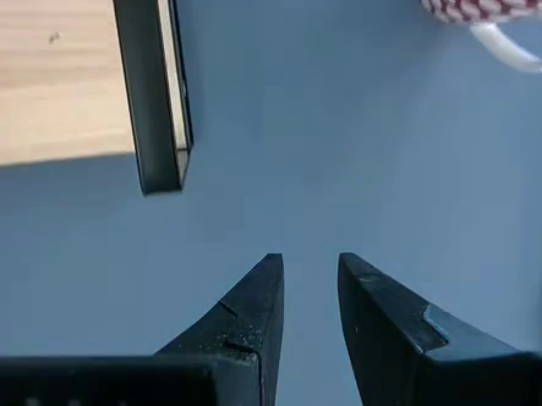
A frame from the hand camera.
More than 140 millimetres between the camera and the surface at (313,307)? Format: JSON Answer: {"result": true}
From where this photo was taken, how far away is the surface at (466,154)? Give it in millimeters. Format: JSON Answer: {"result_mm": 326}
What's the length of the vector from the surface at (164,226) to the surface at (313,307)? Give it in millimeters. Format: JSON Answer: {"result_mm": 139}
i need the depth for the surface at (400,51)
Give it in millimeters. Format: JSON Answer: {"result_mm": 303}
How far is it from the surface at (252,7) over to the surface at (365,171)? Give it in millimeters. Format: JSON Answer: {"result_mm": 147}
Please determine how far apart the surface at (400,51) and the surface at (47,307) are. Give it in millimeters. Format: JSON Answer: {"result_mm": 332}
